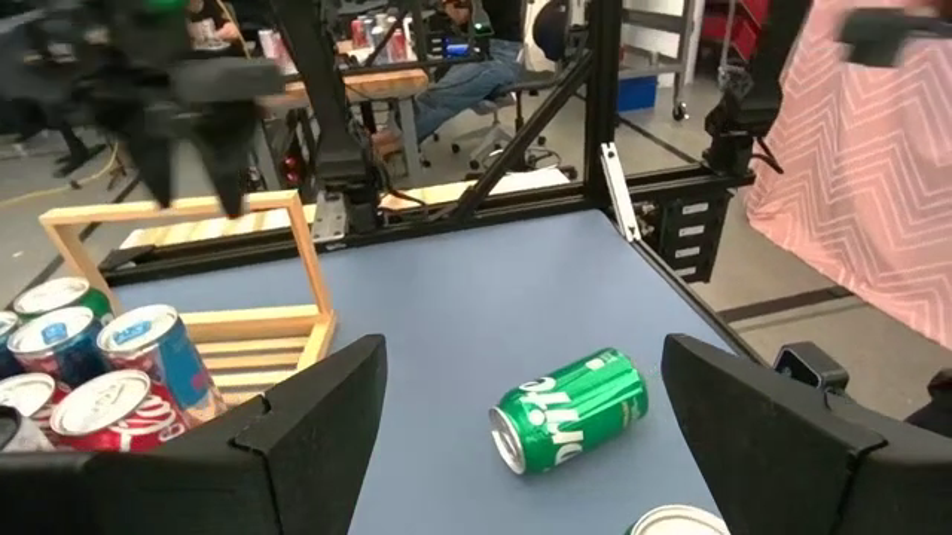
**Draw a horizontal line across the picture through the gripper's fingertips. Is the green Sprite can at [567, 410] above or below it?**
below

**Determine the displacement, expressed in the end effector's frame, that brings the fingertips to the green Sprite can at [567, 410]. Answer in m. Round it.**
right by 0.06m, then down by 0.17m, then forward by 0.21m

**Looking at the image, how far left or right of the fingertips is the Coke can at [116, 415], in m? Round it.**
left by 0.24m

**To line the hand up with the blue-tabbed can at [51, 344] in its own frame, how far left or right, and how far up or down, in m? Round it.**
left by 0.32m, then down by 0.11m

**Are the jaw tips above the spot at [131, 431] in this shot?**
yes

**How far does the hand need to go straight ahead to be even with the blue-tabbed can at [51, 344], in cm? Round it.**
20cm

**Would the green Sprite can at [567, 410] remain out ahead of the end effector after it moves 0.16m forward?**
yes

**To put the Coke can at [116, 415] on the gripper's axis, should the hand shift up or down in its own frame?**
down

